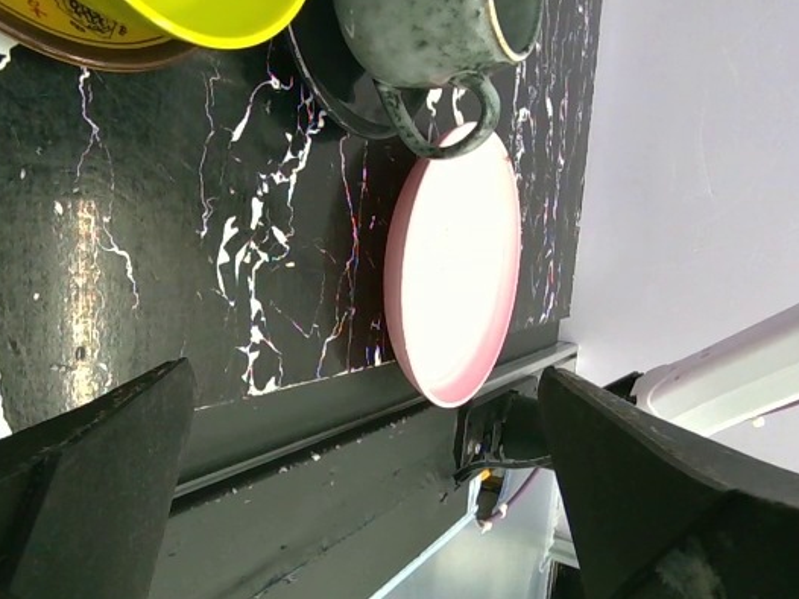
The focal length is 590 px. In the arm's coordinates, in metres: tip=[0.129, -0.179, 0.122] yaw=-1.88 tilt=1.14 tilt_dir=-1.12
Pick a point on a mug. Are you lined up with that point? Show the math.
Mug: pixel (438, 9)
Where the gripper would land, going straight down: (94, 321)
Offset right in the picture ≈ 0.119 m
Offset up in the picture ≈ 0.123 m
Picture right, in the arm's axes = (cos(yaw), sin(yaw)) = (cos(-1.88), sin(-1.88)) = (-0.304, -0.953)
Picture up, in the arm's axes = (-sin(yaw), cos(yaw)) = (0.953, -0.304)
Move = offset right × picture right + offset up × picture up = 0.119 × (-0.304, -0.953) + 0.123 × (0.953, -0.304) = (0.081, -0.151) m
Target = tip + move = (0.129, -0.179) + (0.081, -0.151) = (0.210, -0.330) m
Length of the move = √(0.081² + (-0.151)²) = 0.171 m
Lined up (within 0.02 m)? 0.171 ≥ 0.02, so no
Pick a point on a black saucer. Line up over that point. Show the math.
Black saucer: pixel (333, 73)
Where the gripper would land, going straight down: (94, 321)
Offset right in the picture ≈ 0.130 m
Offset up in the picture ≈ 0.105 m
Picture right, in the arm's axes = (cos(yaw), sin(yaw)) = (cos(-1.88), sin(-1.88)) = (-0.304, -0.953)
Picture up, in the arm's axes = (-sin(yaw), cos(yaw)) = (0.953, -0.304)
Move = offset right × picture right + offset up × picture up = 0.130 × (-0.304, -0.953) + 0.105 × (0.953, -0.304) = (0.061, -0.156) m
Target = tip + move = (0.129, -0.179) + (0.061, -0.156) = (0.190, -0.335) m
Length of the move = √(0.061² + (-0.156)²) = 0.168 m
Lined up already (within 0.02 m)? 0.168 ≥ 0.02, so no
